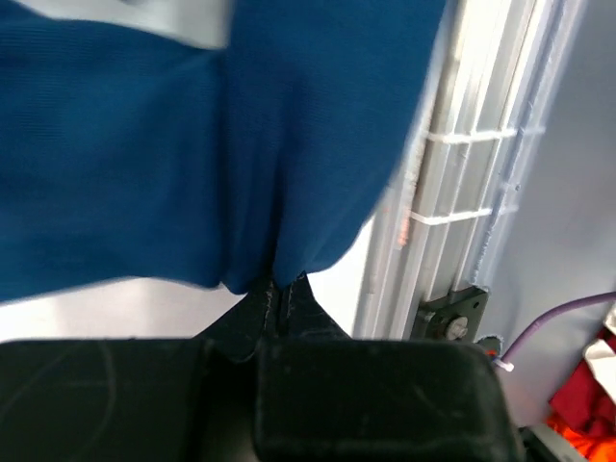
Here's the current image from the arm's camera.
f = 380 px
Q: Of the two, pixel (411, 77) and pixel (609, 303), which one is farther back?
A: Pixel (609, 303)
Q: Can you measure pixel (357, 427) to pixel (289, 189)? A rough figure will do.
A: 100 mm
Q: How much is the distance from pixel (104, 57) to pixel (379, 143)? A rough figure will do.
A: 91 mm
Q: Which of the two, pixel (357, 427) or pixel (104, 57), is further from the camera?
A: Pixel (104, 57)
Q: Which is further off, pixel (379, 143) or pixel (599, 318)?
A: Pixel (599, 318)
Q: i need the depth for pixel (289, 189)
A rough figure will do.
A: 125 mm
